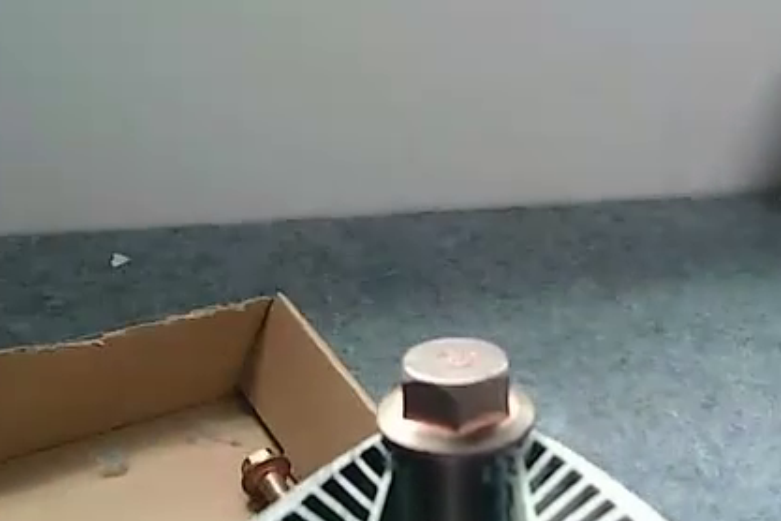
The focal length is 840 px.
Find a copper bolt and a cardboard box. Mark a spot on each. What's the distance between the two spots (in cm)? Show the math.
Copper bolt: pixel (266, 473), depth ≈ 33.2 cm
Cardboard box: pixel (62, 476), depth ≈ 33.0 cm
Gap in the image plane ≈ 7.9 cm
Depth gap = 33.2 - 33.0 = 0.2 cm
Total distance = sqrt(gap in the image plane^2 + depth gap^2) = sqrt(7.9^2 + 0.2^2) = 7.9 cm
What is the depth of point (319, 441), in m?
0.340
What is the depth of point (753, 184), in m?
0.671
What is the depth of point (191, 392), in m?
0.368
